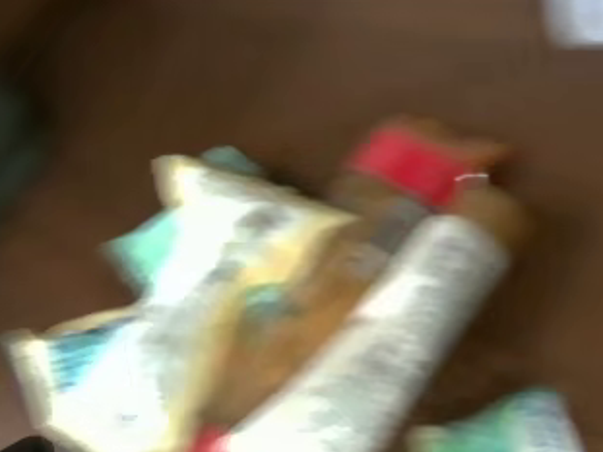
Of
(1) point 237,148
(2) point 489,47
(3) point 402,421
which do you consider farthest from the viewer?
(1) point 237,148

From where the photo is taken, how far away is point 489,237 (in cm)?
34.9

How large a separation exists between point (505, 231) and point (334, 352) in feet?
0.398

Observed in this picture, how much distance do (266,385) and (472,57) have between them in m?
0.306

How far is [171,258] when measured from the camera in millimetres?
398

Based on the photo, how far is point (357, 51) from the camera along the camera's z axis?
56.9cm

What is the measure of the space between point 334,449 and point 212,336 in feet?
0.317

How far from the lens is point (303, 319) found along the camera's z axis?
387 mm

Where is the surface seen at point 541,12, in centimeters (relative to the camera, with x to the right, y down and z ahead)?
(19.3, -17.1, 49.1)

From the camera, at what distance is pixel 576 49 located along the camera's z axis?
452mm

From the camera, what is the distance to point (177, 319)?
1.195 ft

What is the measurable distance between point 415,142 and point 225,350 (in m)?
0.186

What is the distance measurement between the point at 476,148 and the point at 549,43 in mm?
122

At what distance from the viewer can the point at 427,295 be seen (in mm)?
347

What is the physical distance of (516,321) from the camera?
0.357m

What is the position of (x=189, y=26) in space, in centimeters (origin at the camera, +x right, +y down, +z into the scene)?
(-12.5, -22.6, 73.4)

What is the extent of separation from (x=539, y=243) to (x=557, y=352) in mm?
73

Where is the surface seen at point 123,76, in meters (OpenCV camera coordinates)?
(-0.198, -0.167, 0.732)

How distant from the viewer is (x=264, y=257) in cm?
38.6

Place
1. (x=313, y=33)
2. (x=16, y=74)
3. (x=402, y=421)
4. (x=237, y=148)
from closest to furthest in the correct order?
(x=402, y=421) < (x=237, y=148) < (x=313, y=33) < (x=16, y=74)

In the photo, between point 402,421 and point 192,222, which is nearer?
point 402,421

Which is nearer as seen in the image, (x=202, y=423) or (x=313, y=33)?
(x=202, y=423)

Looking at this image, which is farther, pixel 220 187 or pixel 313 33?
pixel 313 33
